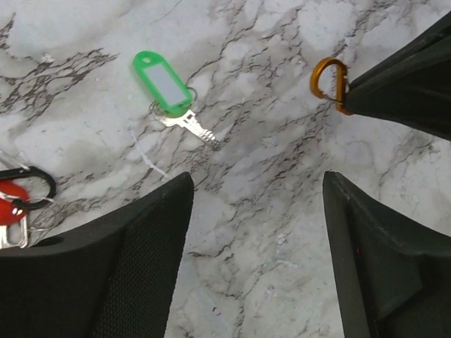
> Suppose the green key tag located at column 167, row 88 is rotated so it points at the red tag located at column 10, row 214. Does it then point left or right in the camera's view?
Left
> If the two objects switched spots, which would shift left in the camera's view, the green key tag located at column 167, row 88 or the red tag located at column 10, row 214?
The green key tag
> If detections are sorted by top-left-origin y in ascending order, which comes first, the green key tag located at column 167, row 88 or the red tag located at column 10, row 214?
The green key tag
